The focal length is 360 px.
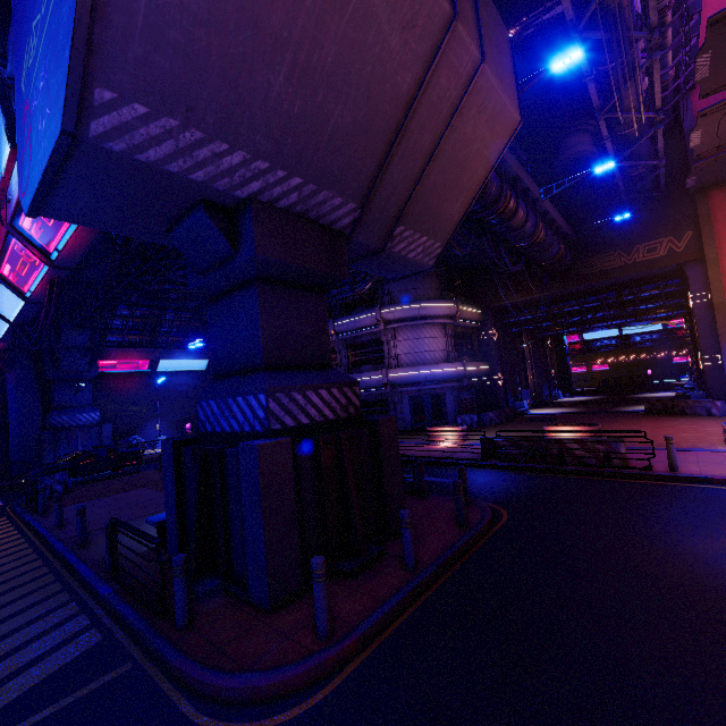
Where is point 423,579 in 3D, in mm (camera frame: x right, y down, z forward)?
(1075, 3828, 6430)

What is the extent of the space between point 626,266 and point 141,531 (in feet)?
96.7

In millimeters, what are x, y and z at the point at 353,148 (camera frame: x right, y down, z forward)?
(-210, -4684, 7910)

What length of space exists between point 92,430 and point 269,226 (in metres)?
26.6

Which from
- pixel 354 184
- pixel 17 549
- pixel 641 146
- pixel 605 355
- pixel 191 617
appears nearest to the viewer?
pixel 191 617

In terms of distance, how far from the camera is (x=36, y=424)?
23.7 m

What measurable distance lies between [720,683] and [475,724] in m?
2.80

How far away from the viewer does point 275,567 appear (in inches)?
237

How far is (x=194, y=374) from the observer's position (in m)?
35.7

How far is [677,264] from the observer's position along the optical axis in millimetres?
22828

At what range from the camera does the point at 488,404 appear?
30.7 meters

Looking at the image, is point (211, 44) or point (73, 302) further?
point (73, 302)

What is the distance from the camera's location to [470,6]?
27.3ft

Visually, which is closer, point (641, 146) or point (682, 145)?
point (641, 146)

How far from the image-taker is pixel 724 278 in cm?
1992

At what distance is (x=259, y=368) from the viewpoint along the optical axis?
7.52 metres

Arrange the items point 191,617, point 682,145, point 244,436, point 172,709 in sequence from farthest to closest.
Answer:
point 682,145 > point 244,436 > point 191,617 > point 172,709

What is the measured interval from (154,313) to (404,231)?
27252 mm

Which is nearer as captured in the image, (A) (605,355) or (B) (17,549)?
(B) (17,549)

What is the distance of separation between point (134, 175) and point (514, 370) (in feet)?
114

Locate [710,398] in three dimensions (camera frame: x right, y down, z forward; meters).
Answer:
(20.94, 2.15, 21.86)

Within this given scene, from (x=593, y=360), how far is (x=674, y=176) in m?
52.1

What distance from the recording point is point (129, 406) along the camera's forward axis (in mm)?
31219
